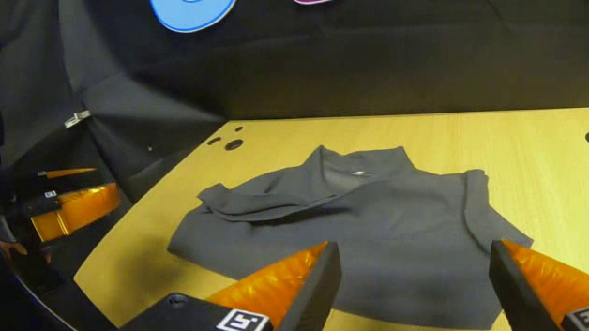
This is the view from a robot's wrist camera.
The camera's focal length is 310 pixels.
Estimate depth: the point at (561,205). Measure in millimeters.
About 287 mm from the camera.
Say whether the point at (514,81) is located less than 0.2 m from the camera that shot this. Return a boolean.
false
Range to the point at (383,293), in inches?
It's about 12.4 in away.
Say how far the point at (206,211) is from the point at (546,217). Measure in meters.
About 0.559 m apart.
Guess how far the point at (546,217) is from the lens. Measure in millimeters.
Estimated at 289 mm.
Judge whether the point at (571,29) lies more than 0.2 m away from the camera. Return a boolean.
true
